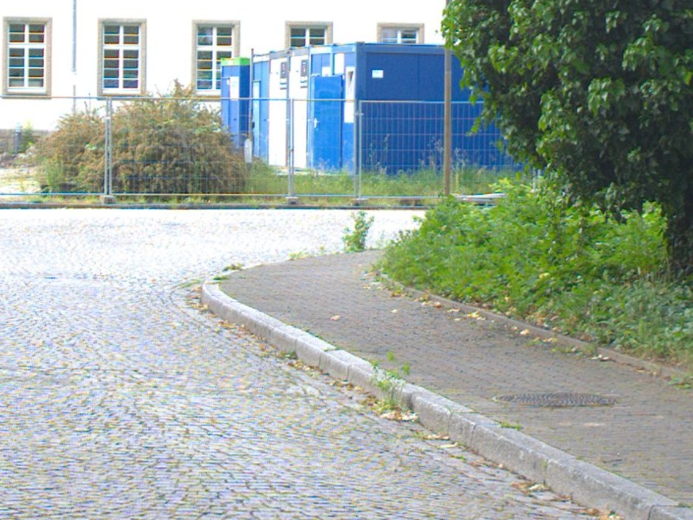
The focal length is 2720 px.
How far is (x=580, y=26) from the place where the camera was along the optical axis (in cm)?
1906

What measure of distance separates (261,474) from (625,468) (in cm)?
175

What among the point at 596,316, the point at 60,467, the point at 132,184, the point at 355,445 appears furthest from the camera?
the point at 132,184

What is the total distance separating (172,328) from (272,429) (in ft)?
24.2

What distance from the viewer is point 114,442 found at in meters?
13.6

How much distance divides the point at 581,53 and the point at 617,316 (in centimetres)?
183

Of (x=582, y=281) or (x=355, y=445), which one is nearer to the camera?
(x=355, y=445)

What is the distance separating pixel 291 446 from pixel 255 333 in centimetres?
808

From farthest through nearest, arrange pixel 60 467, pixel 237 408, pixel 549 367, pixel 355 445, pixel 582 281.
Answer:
pixel 582 281
pixel 549 367
pixel 237 408
pixel 355 445
pixel 60 467

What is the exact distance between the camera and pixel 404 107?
5510 cm

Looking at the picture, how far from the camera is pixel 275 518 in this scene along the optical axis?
35.9 feet

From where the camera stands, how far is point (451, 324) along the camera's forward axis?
21.3 meters

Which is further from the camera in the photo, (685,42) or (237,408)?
(685,42)

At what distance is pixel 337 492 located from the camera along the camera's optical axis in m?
12.0

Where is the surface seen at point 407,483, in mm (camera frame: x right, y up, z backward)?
(275, -1018, -12547)

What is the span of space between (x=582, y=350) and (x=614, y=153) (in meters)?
1.63

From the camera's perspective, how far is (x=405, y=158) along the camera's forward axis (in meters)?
55.1

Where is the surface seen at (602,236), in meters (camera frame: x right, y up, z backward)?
(2.06, 0.19, -22.20)

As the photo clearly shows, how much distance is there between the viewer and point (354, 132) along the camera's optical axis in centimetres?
5651

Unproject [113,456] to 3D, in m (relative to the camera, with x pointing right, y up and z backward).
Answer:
(-1.10, -0.92, -12.87)

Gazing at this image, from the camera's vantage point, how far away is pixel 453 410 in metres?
15.2

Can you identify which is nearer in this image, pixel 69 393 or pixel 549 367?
pixel 69 393

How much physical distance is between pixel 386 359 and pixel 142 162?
33888 mm
